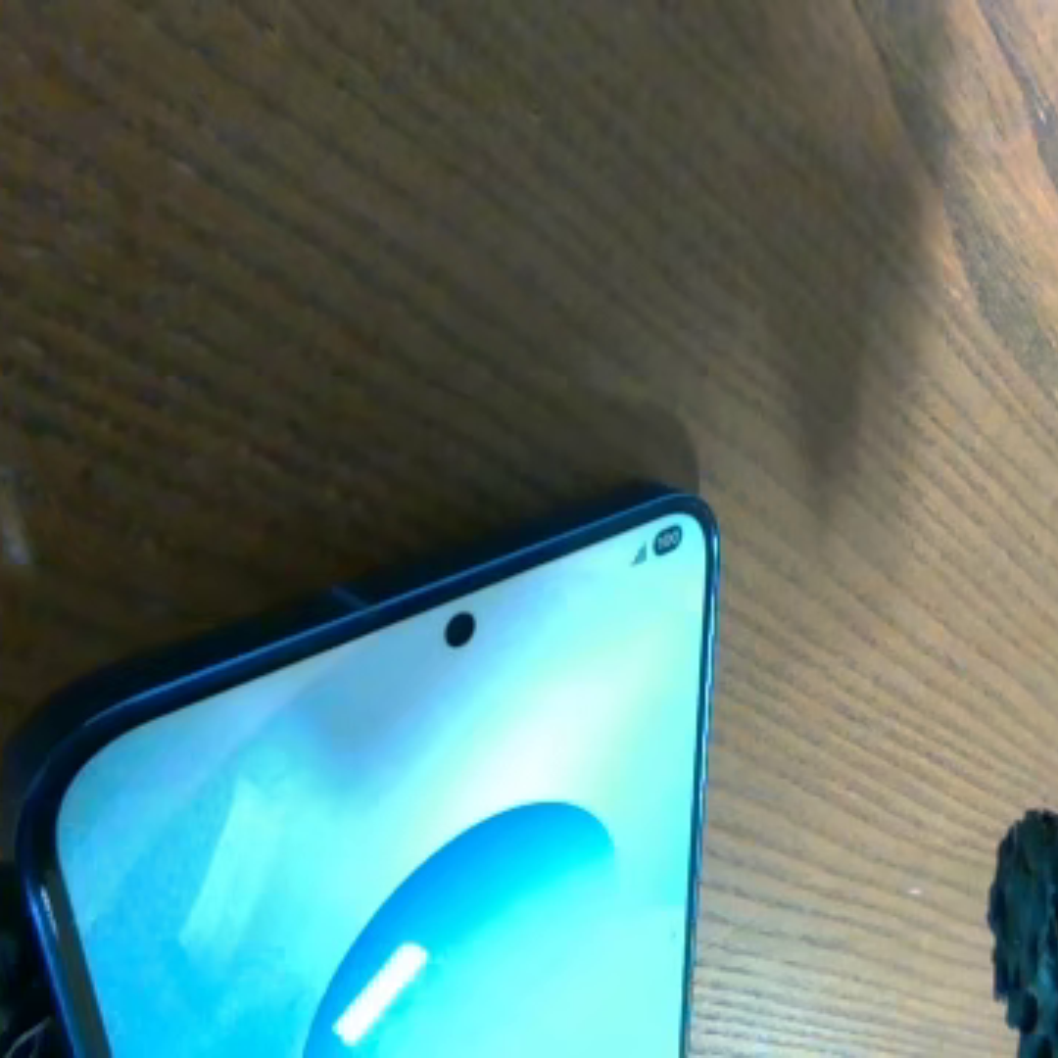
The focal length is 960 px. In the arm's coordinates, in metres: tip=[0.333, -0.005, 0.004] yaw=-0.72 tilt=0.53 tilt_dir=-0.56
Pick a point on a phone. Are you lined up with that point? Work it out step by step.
Phone: at (354, 806)
Where the gripper would land: (514, 806)
Offset right in the image ≈ -0.018 m
Offset up in the image ≈ 0.008 m
Image right, in the arm's axes = (cos(yaw), sin(yaw)) = (cos(-0.72), sin(-0.72)) = (0.752, -0.659)
Image up, in the arm's axes = (-sin(yaw), cos(yaw)) = (0.659, 0.752)
Move = offset right × image right + offset up × image up = -0.018 × (0.752, -0.659) + 0.008 × (0.659, 0.752) = (-0.008, 0.018) m
New position = tip + move = (0.333, -0.005) + (-0.008, 0.018) = (0.325, 0.013) m
Distance to move = √((-0.008)² + 0.018²) = 0.01970 m
Lined up (within 0.02 m)? 0.01970 < 0.02, so yes
